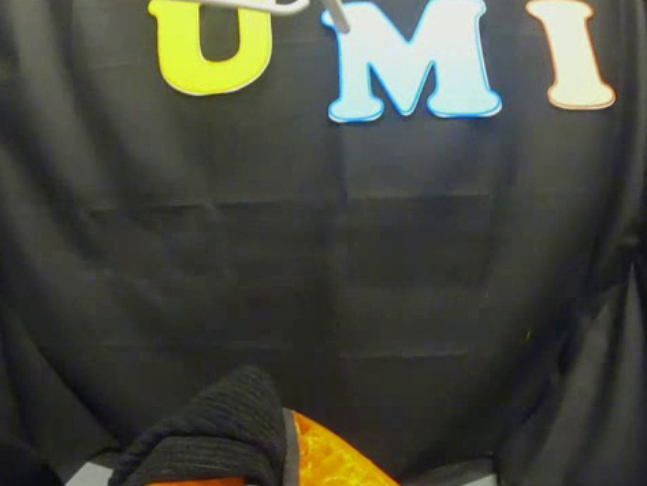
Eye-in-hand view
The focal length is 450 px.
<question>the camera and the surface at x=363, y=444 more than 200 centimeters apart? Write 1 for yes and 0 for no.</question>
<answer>0</answer>
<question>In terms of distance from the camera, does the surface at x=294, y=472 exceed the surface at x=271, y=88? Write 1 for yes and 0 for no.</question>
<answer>0</answer>
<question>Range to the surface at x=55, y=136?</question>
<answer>approx. 82.1 centimeters</answer>
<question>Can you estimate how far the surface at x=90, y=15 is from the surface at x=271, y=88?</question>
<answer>approx. 49.9 centimeters</answer>
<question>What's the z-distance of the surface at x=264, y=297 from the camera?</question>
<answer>approx. 90.9 centimeters</answer>
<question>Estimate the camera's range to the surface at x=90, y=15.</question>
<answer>approx. 79.0 centimeters</answer>
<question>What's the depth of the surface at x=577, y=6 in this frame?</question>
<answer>approx. 75.2 centimeters</answer>
